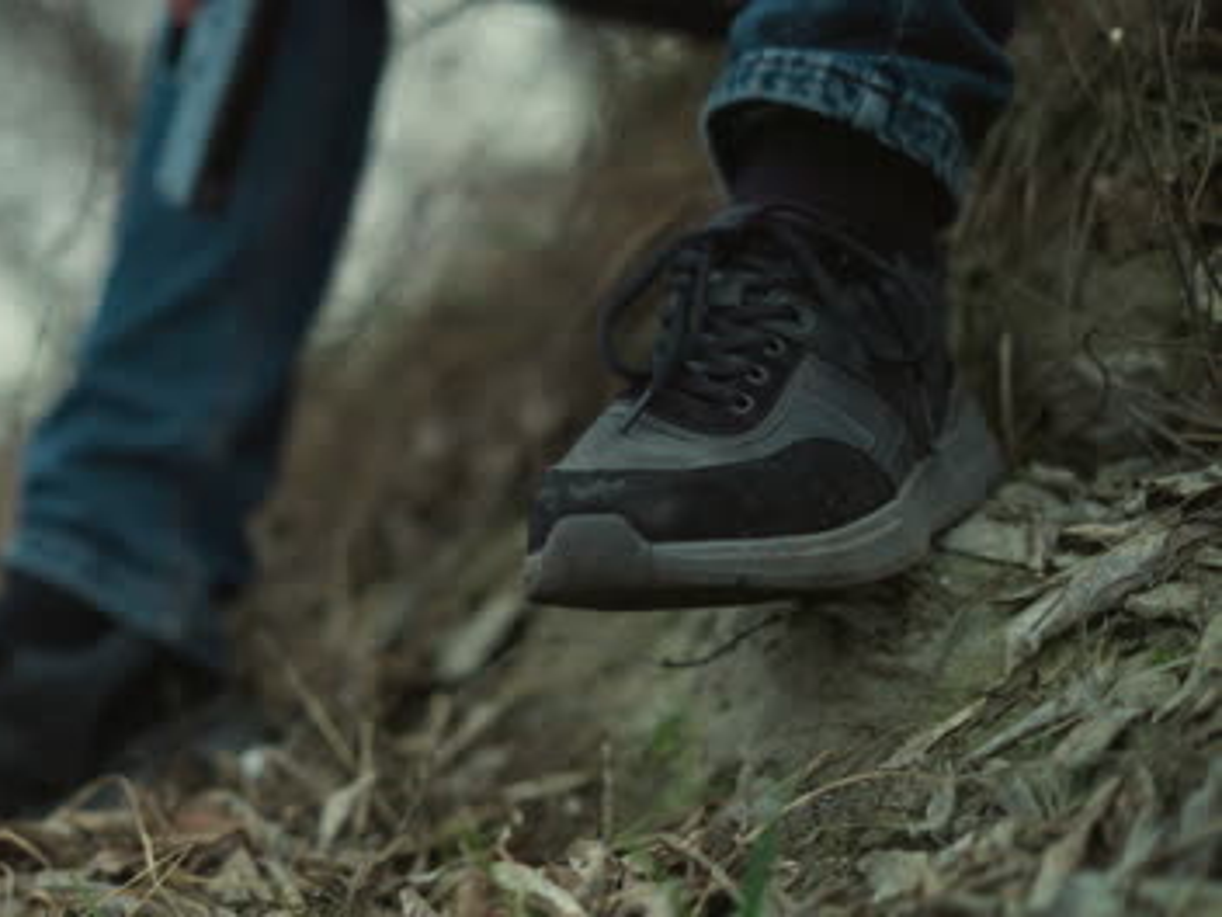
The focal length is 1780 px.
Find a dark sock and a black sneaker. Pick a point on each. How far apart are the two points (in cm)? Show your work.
Dark sock: pixel (841, 182), depth ≈ 84.1 cm
Black sneaker: pixel (765, 428), depth ≈ 80.1 cm
Difference across the image ≈ 12.5 cm
Depth difference = 84.1 − 80.1 = 4.0 cm
Distance = √(difference across the image² + depth difference²) = √(12.5² + 4.0²) = 13.1 cm
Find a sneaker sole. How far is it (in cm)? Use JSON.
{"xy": [768, 560], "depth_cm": 77.7}
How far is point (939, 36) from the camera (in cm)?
81.1
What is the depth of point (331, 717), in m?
1.08
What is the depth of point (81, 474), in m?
1.12
